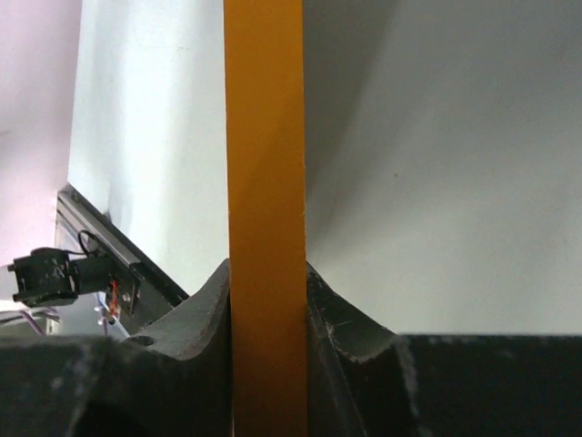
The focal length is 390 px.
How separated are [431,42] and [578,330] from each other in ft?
0.70

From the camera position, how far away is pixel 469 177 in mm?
276

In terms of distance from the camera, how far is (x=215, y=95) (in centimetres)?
46.6

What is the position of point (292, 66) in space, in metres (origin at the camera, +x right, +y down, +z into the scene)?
(0.000, -0.037, 0.095)

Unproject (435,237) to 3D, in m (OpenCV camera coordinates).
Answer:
(0.106, 0.014, 0.294)

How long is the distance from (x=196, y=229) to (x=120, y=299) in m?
0.26

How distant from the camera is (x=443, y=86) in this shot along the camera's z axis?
28.4 centimetres

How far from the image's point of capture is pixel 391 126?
31.2cm

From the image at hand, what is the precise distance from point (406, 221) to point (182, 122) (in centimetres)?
34.1

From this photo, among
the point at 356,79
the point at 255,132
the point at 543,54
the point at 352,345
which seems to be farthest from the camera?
the point at 356,79

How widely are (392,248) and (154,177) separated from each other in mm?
394

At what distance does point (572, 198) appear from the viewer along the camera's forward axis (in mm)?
243

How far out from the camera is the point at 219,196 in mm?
471

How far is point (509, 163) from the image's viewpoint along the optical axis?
260 millimetres

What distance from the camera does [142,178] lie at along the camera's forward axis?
60.1 centimetres

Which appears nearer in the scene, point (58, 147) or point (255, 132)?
point (255, 132)

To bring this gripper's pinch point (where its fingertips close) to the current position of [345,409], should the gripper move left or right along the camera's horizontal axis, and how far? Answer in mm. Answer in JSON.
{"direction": "right", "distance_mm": 17}

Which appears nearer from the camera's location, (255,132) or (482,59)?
(255,132)

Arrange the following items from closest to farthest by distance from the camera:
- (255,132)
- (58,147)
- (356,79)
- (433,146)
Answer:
(255,132) < (433,146) < (356,79) < (58,147)

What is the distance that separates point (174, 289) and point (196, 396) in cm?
53.2

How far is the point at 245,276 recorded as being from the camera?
9.8cm

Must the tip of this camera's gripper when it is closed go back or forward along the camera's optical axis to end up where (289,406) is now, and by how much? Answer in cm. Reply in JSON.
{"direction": "back", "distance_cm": 4.9}

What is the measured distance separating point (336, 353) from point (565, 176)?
0.792 feet

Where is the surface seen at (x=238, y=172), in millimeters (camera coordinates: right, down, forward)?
(-13, -11, 96)

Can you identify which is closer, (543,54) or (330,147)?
(543,54)

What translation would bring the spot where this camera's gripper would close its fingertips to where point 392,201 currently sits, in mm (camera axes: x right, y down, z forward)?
(89, -31, 166)

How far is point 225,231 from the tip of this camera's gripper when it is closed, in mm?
328
